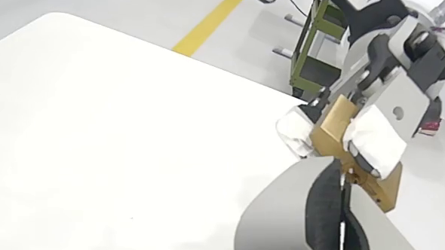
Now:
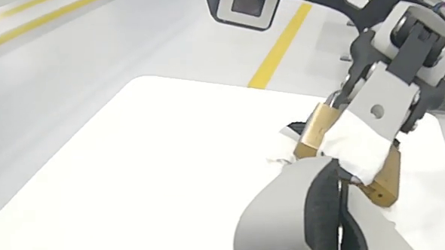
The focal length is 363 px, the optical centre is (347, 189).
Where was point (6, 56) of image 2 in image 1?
out of view
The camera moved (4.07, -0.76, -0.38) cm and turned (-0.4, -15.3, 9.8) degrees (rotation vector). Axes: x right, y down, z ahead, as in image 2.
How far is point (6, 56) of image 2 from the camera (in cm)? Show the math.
Same point in image 1: out of view, so can't triangulate
Depth ≈ 185.9 cm
